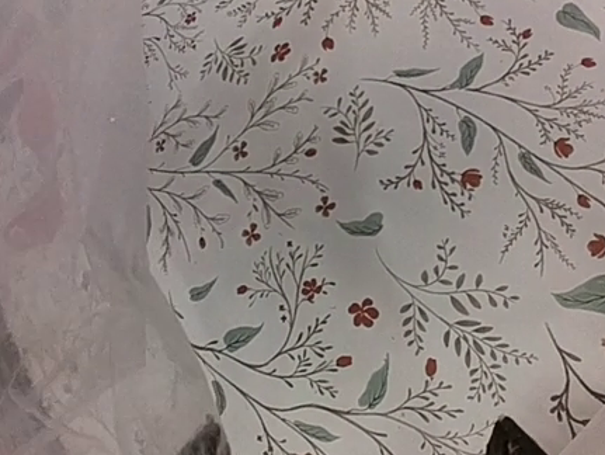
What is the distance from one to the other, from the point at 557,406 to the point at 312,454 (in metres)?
0.14

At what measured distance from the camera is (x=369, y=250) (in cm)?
26.5

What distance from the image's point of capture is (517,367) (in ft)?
0.69

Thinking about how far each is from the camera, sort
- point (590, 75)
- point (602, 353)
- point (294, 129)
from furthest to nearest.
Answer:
1. point (294, 129)
2. point (590, 75)
3. point (602, 353)

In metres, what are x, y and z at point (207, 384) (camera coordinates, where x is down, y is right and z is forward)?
(0.102, -0.064, 0.300)

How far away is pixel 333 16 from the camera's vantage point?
319 millimetres

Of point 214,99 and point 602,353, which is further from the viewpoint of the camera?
point 214,99

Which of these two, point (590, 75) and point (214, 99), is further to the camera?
point (214, 99)

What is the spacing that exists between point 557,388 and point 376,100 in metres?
0.20

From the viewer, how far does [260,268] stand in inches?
11.75

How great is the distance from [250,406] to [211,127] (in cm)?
20.0

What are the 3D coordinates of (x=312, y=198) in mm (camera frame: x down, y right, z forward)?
(-18, 6, 291)

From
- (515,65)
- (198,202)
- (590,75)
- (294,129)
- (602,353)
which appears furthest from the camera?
(198,202)

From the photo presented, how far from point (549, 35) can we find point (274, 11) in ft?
0.69

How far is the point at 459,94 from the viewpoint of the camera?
0.26m

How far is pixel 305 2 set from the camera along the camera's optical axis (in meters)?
0.34

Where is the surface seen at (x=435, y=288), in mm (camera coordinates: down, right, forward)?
(32, 69, 241)

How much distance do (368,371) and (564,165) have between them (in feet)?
0.50

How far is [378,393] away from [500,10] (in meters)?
0.24

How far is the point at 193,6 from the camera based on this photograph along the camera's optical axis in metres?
0.41

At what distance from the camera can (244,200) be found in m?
0.32

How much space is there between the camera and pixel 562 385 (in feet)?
0.65
